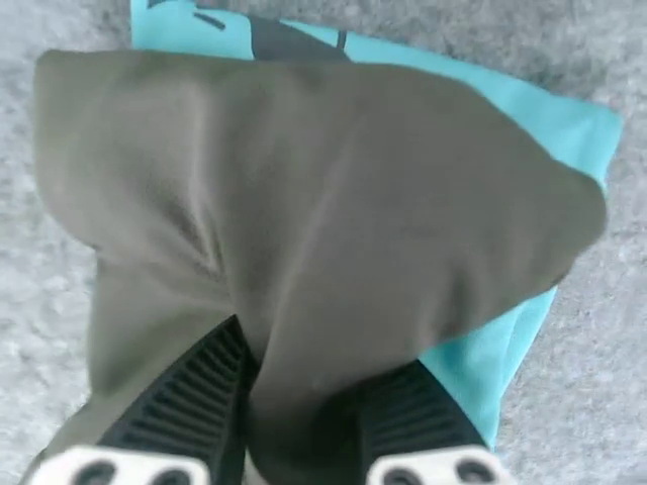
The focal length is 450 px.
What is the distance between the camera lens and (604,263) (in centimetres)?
17.0

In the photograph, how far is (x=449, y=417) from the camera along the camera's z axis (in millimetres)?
88

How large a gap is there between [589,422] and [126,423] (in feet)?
0.642

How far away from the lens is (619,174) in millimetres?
157

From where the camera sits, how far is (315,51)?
0.131 m

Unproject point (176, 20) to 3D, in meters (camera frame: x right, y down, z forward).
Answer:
(-0.044, -0.062, 0.128)

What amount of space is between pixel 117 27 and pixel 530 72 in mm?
132

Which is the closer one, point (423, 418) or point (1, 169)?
point (423, 418)

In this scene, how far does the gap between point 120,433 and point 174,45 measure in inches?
4.07

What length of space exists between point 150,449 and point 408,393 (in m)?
0.050

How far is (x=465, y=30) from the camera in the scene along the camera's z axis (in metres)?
0.143

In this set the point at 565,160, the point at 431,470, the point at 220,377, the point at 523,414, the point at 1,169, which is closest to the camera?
the point at 431,470

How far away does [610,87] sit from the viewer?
0.484ft

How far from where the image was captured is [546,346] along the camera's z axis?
18.5cm

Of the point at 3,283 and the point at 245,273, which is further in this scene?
the point at 3,283

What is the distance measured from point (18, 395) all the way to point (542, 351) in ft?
0.738

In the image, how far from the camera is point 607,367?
18.8 cm

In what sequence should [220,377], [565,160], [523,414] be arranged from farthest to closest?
[523,414] → [565,160] → [220,377]

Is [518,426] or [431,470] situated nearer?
[431,470]

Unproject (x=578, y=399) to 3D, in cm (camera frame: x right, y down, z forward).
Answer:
(10.4, 6.7, 19.5)

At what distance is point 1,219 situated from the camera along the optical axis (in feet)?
0.554

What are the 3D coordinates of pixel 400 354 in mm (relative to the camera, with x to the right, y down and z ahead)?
(16, 27, 110)
